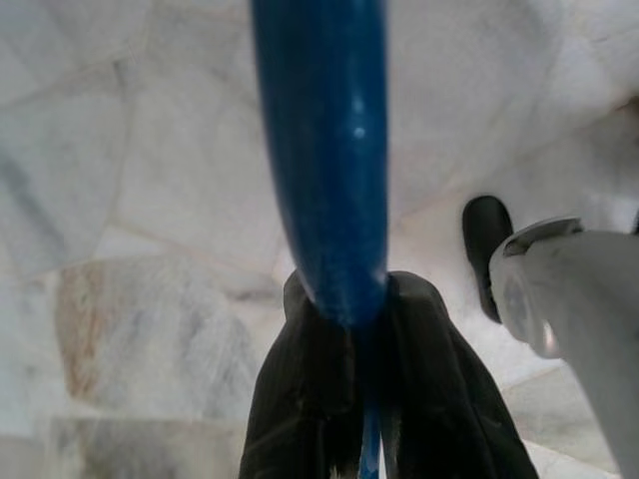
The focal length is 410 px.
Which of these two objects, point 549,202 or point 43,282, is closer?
point 549,202

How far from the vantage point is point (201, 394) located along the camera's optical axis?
0.778m

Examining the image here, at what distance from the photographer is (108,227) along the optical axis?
76.8cm

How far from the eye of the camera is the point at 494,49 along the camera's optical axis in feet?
1.909

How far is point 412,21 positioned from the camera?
0.598 m

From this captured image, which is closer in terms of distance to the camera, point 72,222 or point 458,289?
point 458,289

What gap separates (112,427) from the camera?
837 millimetres

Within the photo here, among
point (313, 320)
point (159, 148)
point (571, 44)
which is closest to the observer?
point (313, 320)

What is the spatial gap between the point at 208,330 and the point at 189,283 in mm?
94

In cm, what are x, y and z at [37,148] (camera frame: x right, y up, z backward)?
(-57.1, 18.7, -81.0)

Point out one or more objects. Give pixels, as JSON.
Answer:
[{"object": "blue hanger", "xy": [324, 150]}]

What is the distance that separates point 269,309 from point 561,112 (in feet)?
1.817

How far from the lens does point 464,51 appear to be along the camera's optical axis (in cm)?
58.9

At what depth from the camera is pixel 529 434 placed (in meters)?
0.661

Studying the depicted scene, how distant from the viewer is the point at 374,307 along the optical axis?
0.071 metres

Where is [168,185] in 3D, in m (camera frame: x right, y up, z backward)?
(-0.273, 0.100, -0.722)

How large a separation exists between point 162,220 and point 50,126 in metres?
0.319

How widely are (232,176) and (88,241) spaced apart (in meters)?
0.333
